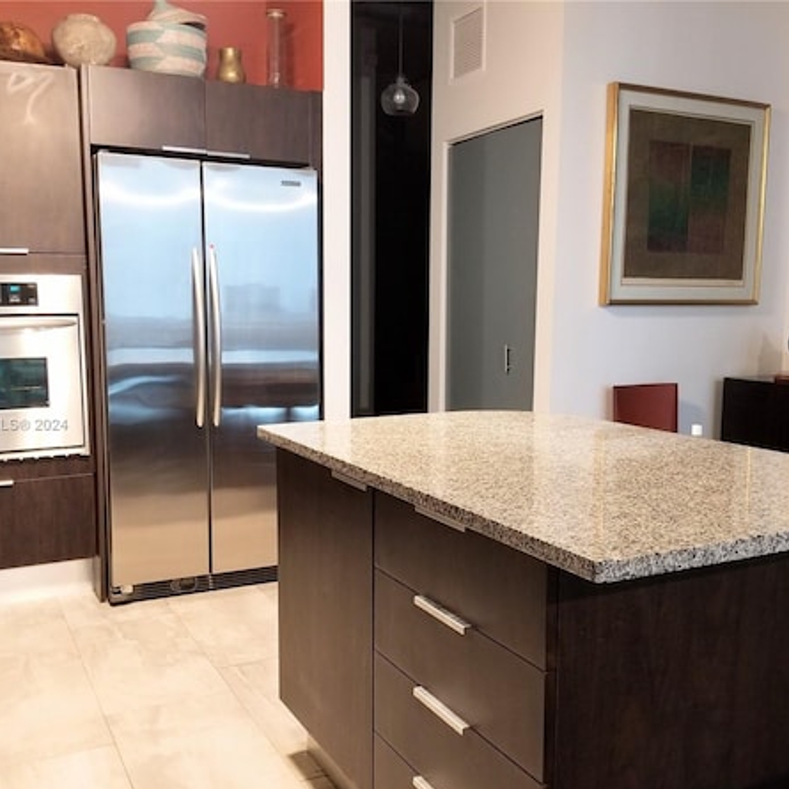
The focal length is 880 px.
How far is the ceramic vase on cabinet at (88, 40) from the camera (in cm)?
352.9
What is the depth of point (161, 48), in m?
3.586
